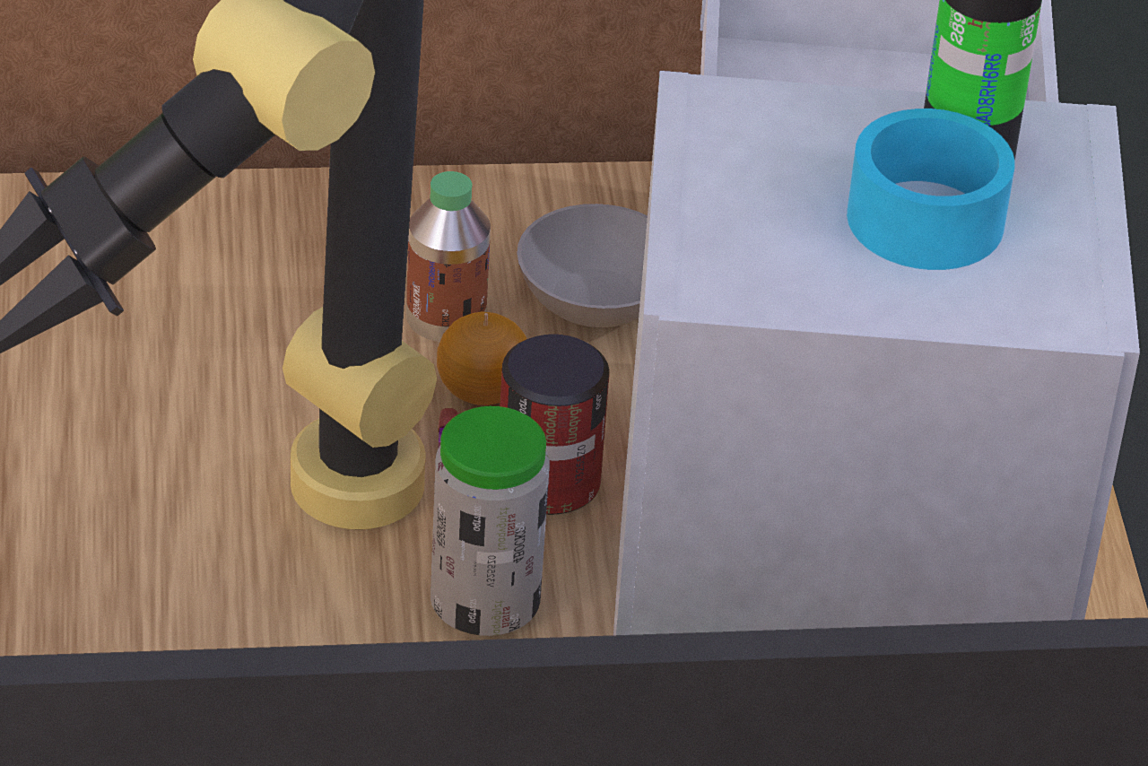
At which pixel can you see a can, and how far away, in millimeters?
[562,411], 2432 millimeters

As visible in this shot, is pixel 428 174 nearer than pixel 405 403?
No

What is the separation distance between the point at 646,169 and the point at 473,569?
0.547 metres

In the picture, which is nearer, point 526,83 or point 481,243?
point 481,243

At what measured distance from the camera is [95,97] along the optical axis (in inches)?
109.82

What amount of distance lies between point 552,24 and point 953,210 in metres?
0.775

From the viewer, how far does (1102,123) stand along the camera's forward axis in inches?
87.34

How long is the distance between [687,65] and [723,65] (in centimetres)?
42.9

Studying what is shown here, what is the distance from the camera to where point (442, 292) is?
8.543 feet

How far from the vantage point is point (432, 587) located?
2407 millimetres

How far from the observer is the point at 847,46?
7.946ft

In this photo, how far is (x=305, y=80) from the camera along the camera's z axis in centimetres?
203.1

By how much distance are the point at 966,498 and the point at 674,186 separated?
0.256 meters

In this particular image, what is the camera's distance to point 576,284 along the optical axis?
8.815 ft

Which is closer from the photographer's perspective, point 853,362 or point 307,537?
point 853,362

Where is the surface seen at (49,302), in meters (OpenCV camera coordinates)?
(-0.305, -0.047, 2.078)

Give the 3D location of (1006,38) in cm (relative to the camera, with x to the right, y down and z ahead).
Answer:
(25.5, -20.3, 210.2)

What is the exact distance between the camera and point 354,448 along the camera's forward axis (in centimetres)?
245.1
